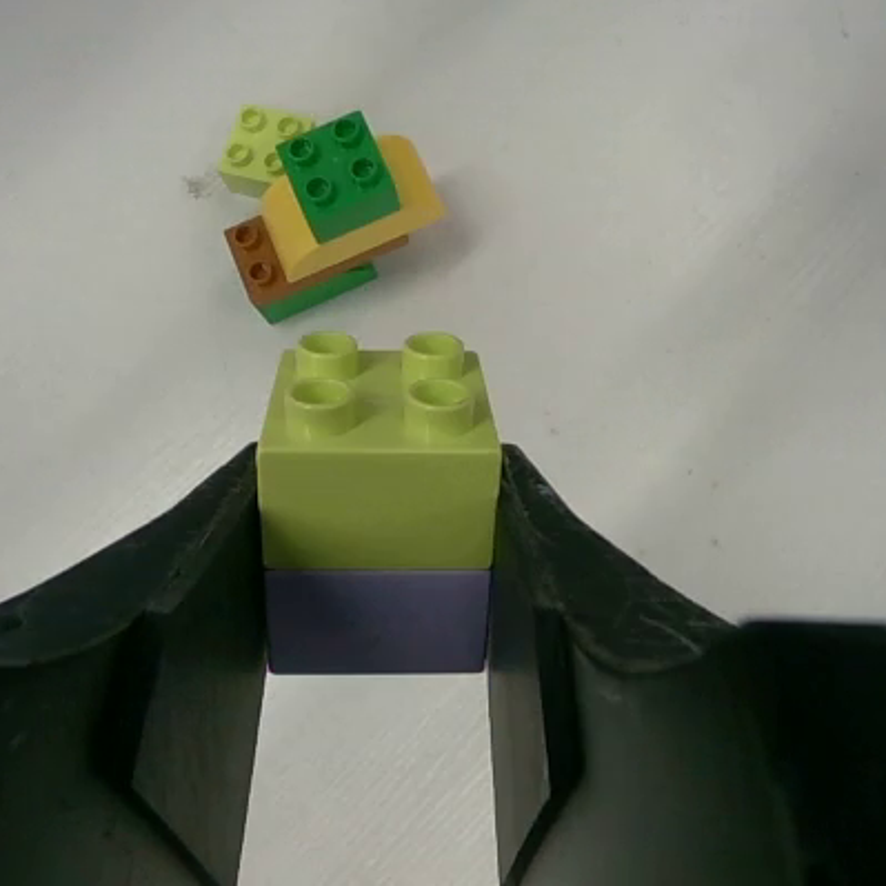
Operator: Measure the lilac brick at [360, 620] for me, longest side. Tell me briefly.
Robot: Around 1.2 inches, longest side.
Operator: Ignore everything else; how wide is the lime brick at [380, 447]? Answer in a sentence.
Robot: I'd say 1.2 inches.
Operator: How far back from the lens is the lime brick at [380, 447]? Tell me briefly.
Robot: Close to 4.3 inches.
